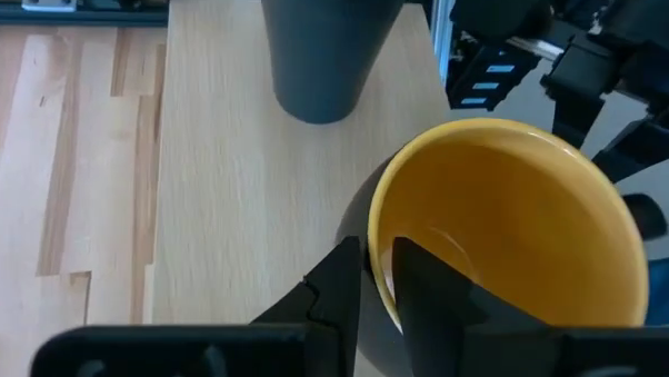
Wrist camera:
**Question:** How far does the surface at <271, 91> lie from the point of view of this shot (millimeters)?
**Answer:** Roughly 246 millimeters from the viewpoint.

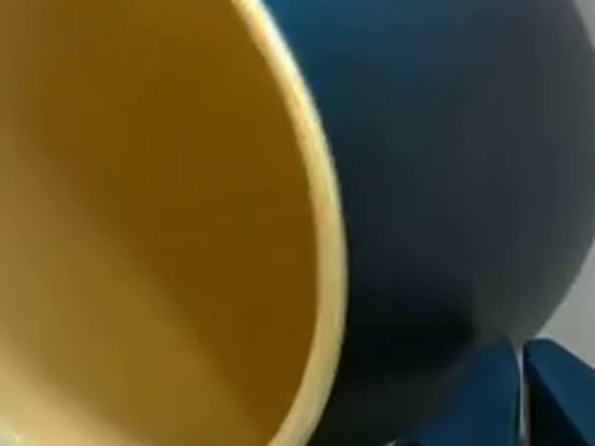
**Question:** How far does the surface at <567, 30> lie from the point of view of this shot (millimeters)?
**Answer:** Roughly 120 millimeters from the viewpoint.

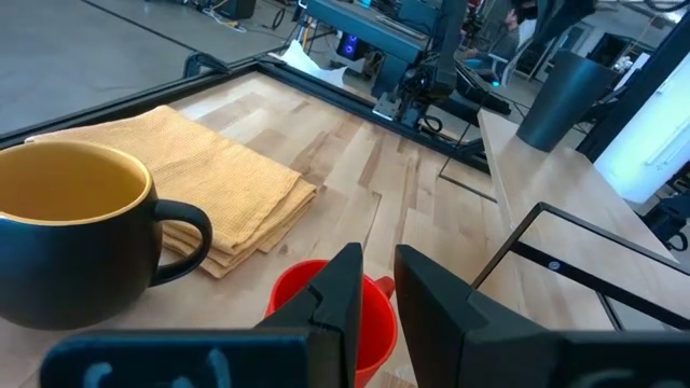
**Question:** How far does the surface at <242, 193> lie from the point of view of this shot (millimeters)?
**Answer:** Roughly 398 millimeters from the viewpoint.

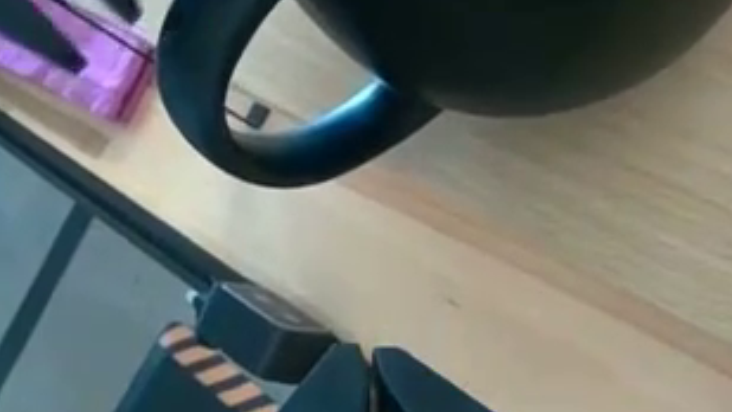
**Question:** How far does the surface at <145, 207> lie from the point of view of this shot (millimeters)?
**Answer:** Roughly 438 millimeters from the viewpoint.

